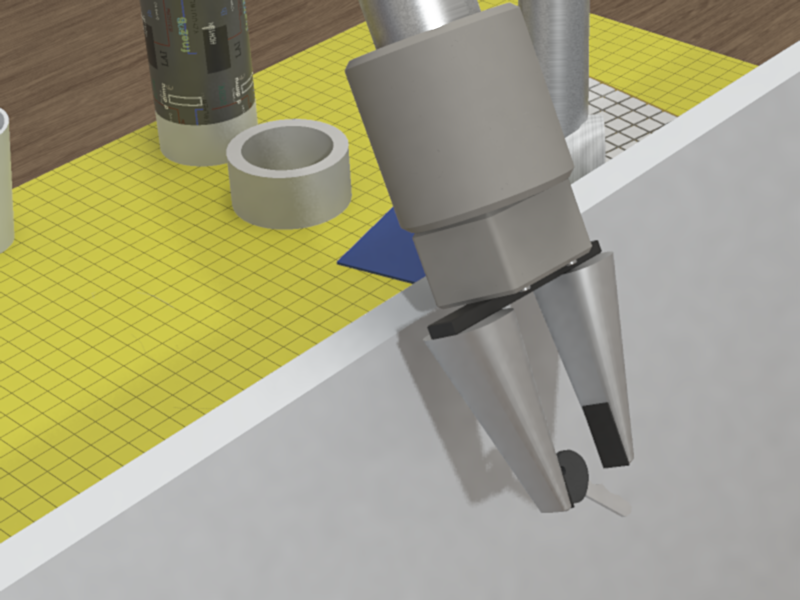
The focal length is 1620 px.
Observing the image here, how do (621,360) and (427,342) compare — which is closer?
(427,342)

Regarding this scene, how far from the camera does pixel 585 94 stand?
1.031 metres

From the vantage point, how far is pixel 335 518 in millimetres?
690

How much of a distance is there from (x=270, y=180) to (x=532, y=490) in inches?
26.58

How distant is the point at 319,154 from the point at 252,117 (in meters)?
0.086

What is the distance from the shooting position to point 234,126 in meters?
1.393

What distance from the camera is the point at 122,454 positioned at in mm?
1079

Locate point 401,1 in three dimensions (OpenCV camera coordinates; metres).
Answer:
(0.001, -0.115, 0.626)

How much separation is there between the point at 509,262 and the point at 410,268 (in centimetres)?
62.4

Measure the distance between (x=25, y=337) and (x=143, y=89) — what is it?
85.99 inches

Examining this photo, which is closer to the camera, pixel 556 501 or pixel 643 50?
pixel 556 501

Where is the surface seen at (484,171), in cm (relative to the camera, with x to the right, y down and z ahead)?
(3.2, -4.9, 61.9)

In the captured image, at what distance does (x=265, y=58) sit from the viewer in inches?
134.52

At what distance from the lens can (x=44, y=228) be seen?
1.327 m

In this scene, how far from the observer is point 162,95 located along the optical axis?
137.9 centimetres

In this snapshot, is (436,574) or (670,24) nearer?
(436,574)

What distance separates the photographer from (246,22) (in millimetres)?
1372
